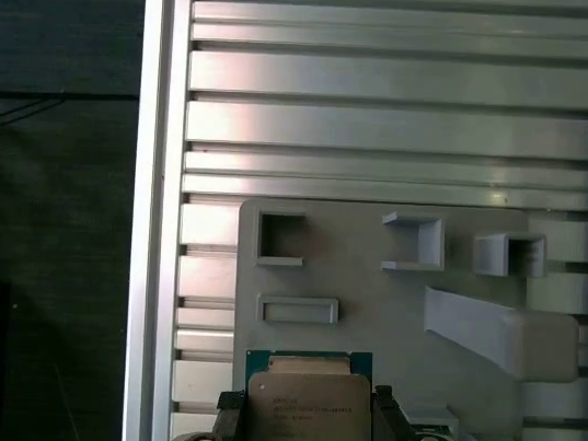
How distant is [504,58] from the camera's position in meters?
0.348

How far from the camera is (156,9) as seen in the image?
340 mm

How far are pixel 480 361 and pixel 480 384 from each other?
17 mm

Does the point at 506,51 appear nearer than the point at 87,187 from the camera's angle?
Yes

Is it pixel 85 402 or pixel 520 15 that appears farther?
pixel 85 402

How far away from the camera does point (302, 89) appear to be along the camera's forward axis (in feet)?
1.119

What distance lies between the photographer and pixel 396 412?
0.136 metres

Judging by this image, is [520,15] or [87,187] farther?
[87,187]

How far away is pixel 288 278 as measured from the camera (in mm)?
323

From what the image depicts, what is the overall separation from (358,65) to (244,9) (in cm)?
10.0

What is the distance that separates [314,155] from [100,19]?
117.4 centimetres

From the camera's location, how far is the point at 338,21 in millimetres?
346

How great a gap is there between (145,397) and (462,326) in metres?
0.236

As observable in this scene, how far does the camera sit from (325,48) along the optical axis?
34.5cm

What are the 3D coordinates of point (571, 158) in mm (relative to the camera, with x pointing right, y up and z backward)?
(215, 48, -342)

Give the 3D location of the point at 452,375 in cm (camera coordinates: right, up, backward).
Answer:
(11.9, -11.6, -32.2)

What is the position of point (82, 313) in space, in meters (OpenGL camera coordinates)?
(-0.577, -0.254, -1.155)

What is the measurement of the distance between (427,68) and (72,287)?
1123mm

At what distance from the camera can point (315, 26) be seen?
0.345 meters

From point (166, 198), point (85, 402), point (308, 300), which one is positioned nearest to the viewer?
point (308, 300)

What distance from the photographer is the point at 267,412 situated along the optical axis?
0.147 m

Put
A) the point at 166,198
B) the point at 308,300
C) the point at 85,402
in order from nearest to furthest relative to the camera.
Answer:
the point at 308,300 < the point at 166,198 < the point at 85,402

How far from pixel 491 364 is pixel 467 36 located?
25.4cm
